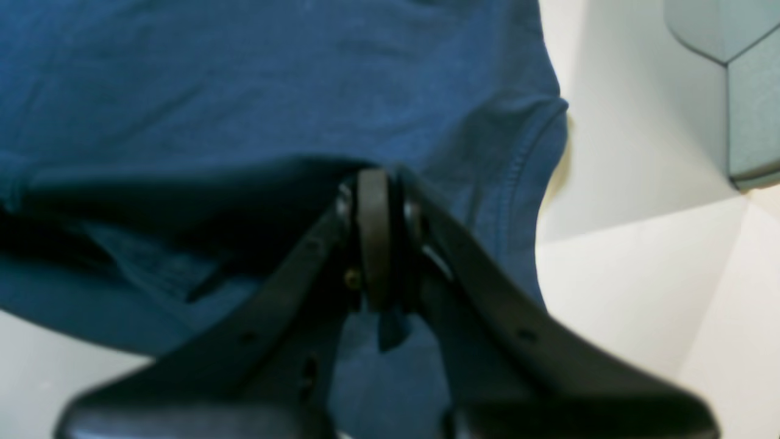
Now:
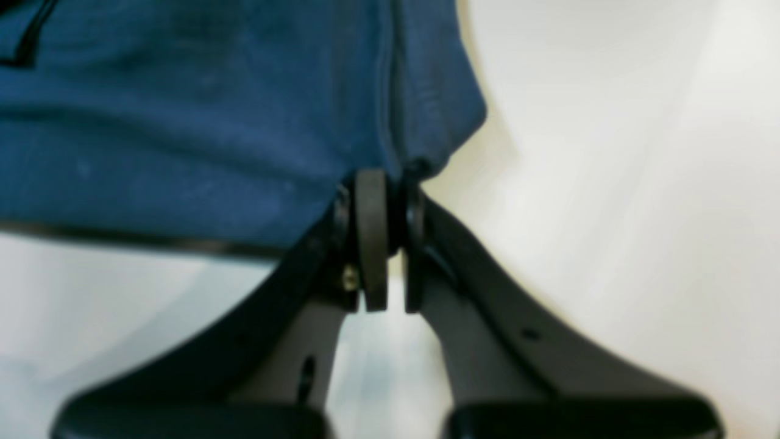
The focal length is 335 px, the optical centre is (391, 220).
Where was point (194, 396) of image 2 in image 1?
on the gripper
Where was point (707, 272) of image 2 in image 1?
out of view
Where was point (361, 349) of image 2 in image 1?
out of view
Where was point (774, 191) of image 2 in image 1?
[758, 404]
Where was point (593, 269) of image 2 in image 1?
out of view
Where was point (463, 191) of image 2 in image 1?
hidden
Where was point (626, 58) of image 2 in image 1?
[655, 299]
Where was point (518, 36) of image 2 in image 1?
[585, 277]
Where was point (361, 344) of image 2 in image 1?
out of view
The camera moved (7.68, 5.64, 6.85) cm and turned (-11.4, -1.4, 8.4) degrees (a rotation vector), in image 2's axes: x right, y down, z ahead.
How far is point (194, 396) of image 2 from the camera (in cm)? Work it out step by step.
Same point in image 1: it moves with the camera, so can't triangulate
Estimated depth ≈ 4.5 cm
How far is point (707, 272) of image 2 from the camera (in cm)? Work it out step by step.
Same point in image 1: out of view, so can't triangulate
Estimated depth ≈ 16.0 cm
